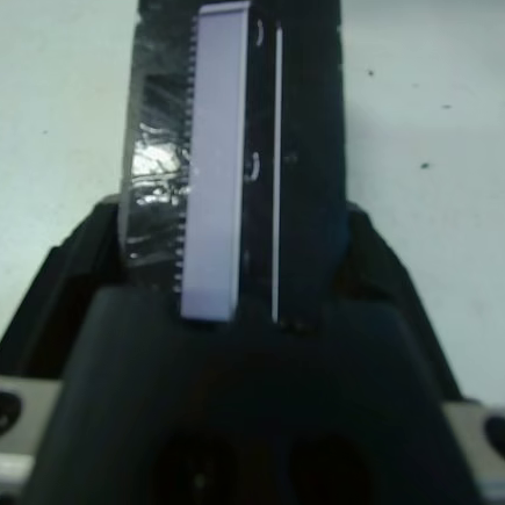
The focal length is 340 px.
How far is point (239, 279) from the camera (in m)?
0.084
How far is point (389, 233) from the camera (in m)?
0.130
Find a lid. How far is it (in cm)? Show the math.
Location: (217, 125)
Endpoints: (190, 160), (241, 162)
Size in pixels = √((241 - 190)² + (162 - 160)²) = 51 px
Physical size ≈ 1.4 cm
Depth = focal length × physical size / size in pixels = 340 × 1.4 / 51 = 9.3 cm
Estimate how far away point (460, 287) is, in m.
0.124
